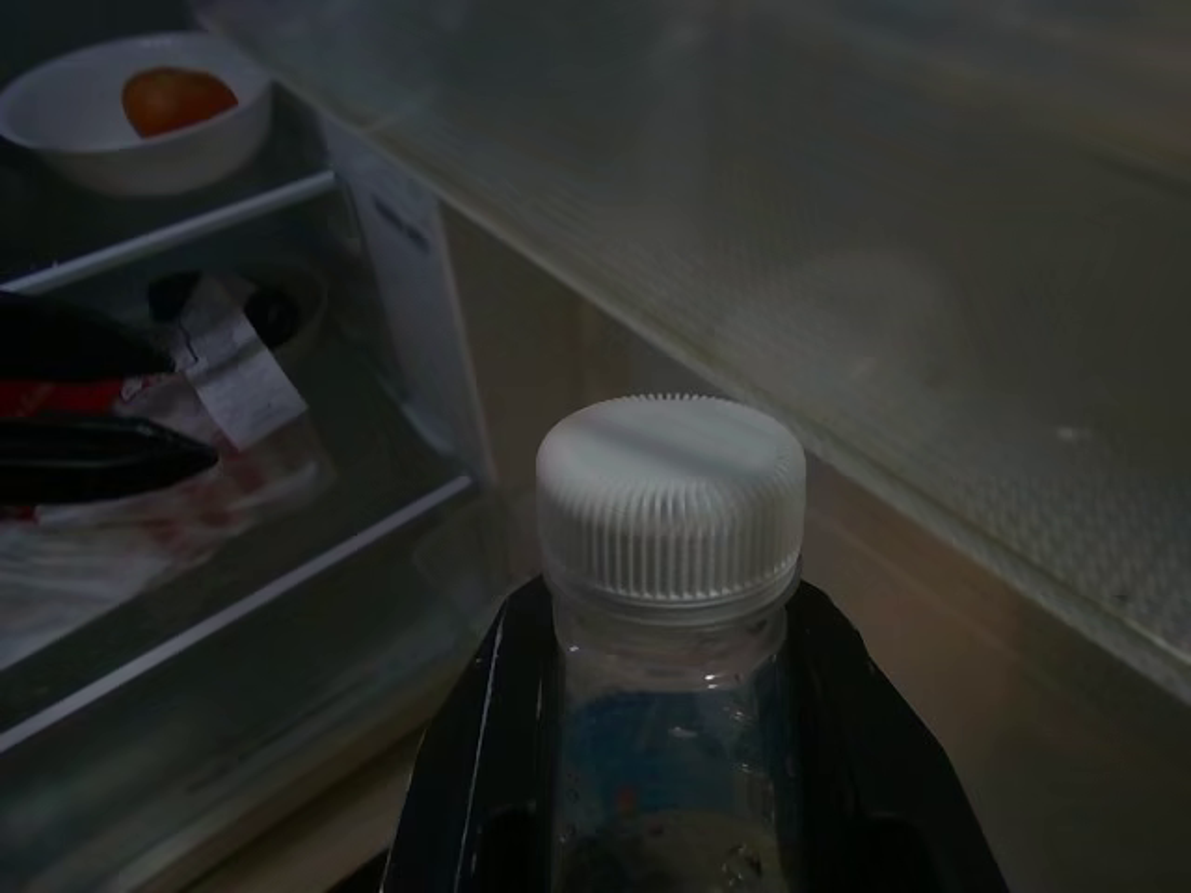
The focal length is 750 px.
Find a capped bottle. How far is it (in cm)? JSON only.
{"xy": [670, 559], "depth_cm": 6.9}
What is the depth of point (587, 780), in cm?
7.6
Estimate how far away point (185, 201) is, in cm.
45.1
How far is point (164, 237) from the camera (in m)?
0.443
